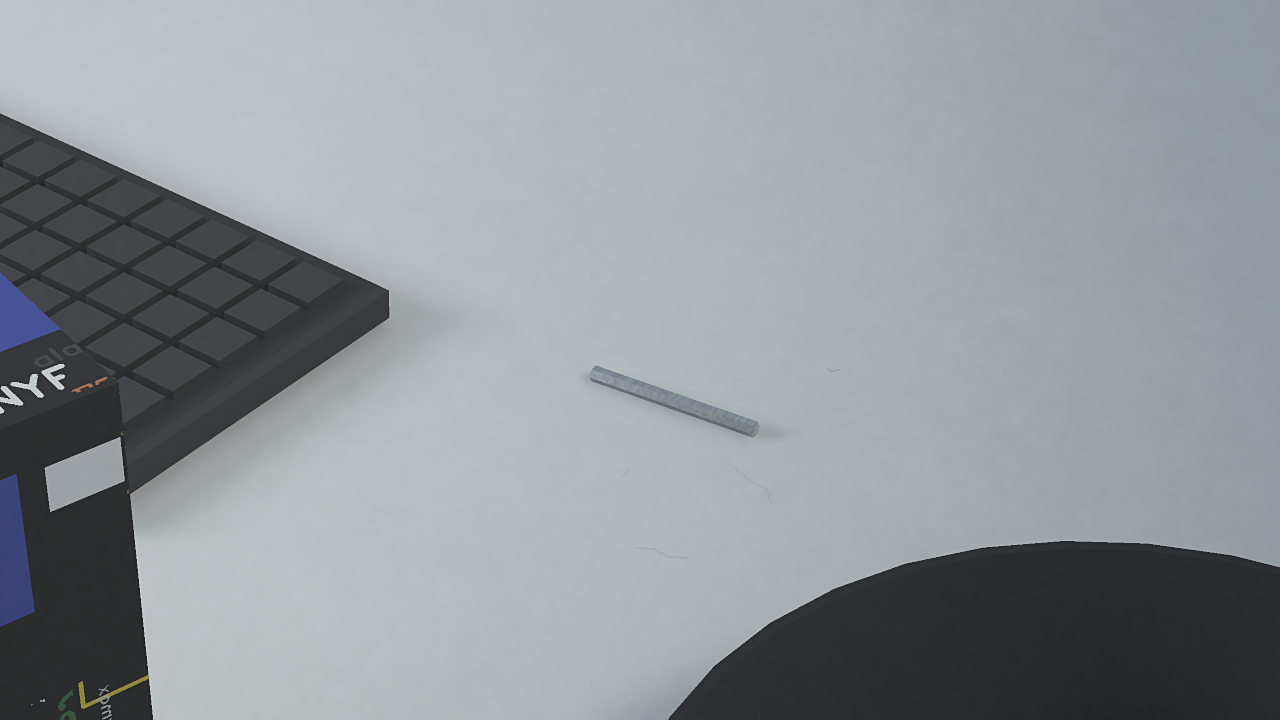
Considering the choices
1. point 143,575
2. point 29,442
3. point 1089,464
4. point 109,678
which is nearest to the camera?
point 29,442

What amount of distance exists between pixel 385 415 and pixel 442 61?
0.21 metres

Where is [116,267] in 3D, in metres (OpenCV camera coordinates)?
(-0.159, -0.028, 0.827)

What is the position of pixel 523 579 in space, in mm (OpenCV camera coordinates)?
(-31, 59, 735)

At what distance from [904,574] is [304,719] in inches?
6.11

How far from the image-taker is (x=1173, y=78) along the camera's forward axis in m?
0.97

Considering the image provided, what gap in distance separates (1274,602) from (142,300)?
13.44 inches

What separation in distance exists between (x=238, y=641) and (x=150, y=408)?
0.09 m

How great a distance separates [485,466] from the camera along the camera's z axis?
0.78 metres

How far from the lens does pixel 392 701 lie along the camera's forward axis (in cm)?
69.4

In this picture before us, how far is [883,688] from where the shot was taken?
66.9 cm

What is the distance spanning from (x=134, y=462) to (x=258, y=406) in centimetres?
5.0

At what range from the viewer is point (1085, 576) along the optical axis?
681 mm

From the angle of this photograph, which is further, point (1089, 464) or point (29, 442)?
point (1089, 464)

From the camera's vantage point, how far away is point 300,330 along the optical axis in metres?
0.80

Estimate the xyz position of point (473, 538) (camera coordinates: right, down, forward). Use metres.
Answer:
(-0.046, 0.049, 0.748)

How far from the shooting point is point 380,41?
976 mm

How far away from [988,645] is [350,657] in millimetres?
164

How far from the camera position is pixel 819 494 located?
768 mm

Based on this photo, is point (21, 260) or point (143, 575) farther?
point (21, 260)

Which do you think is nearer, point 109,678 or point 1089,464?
point 109,678

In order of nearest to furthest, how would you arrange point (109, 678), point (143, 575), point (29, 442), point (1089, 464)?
point (29, 442), point (109, 678), point (143, 575), point (1089, 464)

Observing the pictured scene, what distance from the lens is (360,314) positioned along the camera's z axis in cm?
81.7
